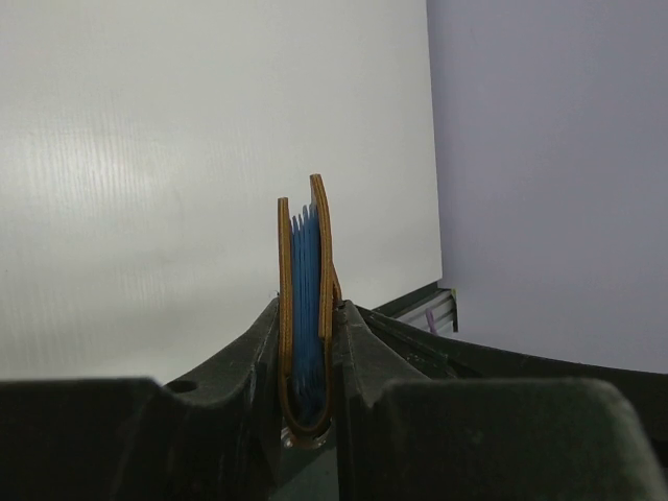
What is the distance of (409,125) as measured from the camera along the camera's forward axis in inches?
27.78

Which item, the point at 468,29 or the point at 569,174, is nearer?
the point at 569,174

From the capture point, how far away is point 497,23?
0.708 m

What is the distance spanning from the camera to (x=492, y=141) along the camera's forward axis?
2.436 ft

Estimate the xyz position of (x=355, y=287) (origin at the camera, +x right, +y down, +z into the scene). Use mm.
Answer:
(27, 46, 588)

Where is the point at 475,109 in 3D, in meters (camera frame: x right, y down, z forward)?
(0.257, -0.271, 0.753)

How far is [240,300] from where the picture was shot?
1.407 ft

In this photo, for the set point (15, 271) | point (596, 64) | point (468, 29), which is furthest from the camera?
point (468, 29)

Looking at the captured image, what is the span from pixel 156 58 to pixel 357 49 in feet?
1.059

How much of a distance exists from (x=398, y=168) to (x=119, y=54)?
1.460ft

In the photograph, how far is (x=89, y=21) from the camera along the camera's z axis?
1.022 ft

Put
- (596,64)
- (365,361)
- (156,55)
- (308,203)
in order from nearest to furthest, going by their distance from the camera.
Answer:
(365,361) → (156,55) → (308,203) → (596,64)

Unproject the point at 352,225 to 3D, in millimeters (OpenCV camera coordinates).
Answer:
(22, -42, 579)

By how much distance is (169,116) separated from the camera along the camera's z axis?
0.364 m

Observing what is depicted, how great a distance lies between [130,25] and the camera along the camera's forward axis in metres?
0.336

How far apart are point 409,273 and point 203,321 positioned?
0.408 meters

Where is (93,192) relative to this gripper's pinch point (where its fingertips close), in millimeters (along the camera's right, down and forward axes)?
(-183, -68, 167)

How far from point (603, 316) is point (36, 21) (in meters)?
0.805

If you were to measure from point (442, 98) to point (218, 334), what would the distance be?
62.7cm

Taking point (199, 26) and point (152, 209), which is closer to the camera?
point (152, 209)

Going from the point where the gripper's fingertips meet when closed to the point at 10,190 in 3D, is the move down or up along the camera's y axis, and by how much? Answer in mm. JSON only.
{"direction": "up", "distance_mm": 63}

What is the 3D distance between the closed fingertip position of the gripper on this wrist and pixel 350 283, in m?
0.431

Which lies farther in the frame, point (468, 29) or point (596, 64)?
point (468, 29)

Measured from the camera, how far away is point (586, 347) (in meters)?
0.695

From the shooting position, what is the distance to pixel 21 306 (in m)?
0.281

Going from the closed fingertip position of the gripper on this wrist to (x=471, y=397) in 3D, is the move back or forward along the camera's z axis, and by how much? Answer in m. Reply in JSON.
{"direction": "back", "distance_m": 0.116}

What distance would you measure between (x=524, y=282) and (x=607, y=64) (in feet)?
1.219
